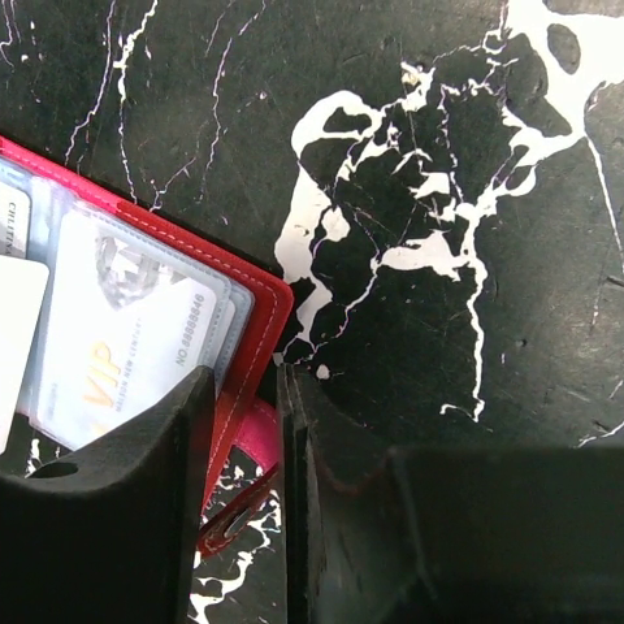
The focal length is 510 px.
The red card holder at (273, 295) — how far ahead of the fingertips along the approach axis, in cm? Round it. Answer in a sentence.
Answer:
The remaining forward travel before the fingers are even with the red card holder at (273, 295) is 1 cm.
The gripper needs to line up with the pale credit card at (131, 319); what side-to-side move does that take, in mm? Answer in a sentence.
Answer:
To line the gripper up with the pale credit card at (131, 319), it needs to move 34 mm left.
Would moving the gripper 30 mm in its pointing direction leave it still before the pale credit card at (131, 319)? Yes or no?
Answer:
No
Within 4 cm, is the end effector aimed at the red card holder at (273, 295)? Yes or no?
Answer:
Yes
